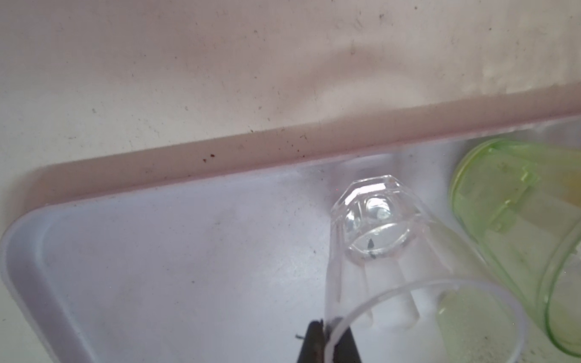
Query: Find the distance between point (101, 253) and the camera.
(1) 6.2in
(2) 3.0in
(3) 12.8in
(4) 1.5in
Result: 1
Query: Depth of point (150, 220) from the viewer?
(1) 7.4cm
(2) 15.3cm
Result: 2
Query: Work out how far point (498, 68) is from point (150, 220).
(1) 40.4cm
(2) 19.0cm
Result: 2
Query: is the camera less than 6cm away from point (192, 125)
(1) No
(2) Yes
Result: 1
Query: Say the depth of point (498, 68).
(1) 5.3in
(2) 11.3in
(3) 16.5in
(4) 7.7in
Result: 1
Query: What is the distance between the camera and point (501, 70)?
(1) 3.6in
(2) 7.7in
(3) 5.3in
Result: 3
